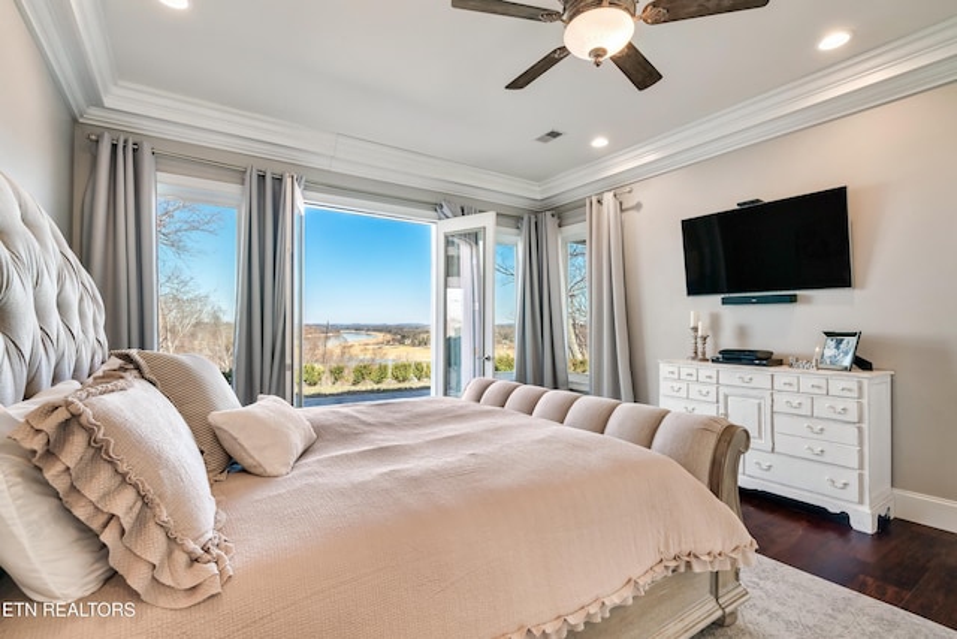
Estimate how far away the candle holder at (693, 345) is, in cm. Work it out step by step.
Edges: (693, 326), (693, 360)
Real size ~ 28.1 cm
Size in the image = 360 - 326 = 34 px
Focal length ~ 440 px
Depth = focal length * real size / size in the image = 440 * 28.1 / 34 = 363.6 cm
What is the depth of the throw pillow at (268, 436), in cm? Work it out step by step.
Edges: (214, 433), (316, 433)
Real size ~ 33.0 cm
Size in the image = 316 - 214 = 102 px
Depth = focal length * real size / size in the image = 440 * 33.0 / 102 = 142.4 cm
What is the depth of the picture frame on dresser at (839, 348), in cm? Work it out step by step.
Edges: (818, 368), (861, 333)
Real size ~ 36.1 cm
Size in the image = sqrt((861 - 818)**2 + (368 - 333)**2) = 55 px
Depth = focal length * real size / size in the image = 440 * 36.1 / 55 = 288.8 cm
